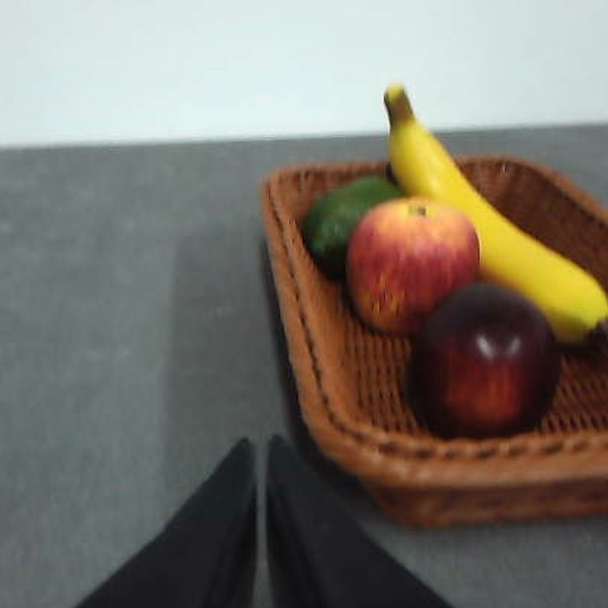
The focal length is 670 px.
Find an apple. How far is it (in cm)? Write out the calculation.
Location: (413, 251)
Edges: (353, 304), (460, 211)
Apparent span = sqrt((460 - 353)**2 + (304 - 211)**2) = 142 px
True span ~ 7.3 cm
Distance = focal length * true span / apparent span = 670 * 7.3 / 142 = 34.4 cm
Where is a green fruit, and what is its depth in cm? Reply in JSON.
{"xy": [331, 220], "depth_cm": 39.9}
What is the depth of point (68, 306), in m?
0.415
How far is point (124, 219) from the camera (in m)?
0.529
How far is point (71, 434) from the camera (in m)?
0.314
